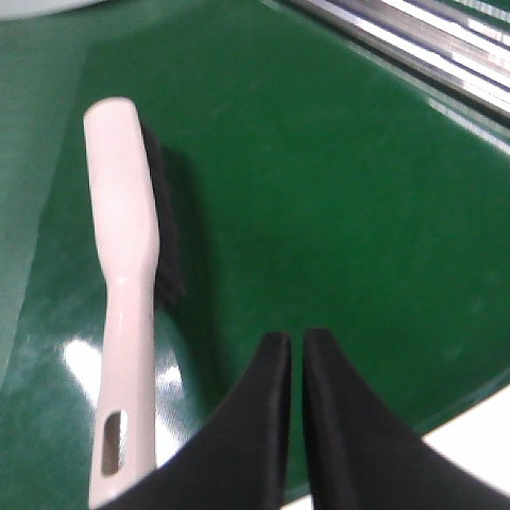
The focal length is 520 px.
Q: how far the broom near x=122, y=244 from gripper fingers
Give it in centimeters. Round it. Return JSON.
A: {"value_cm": 19}
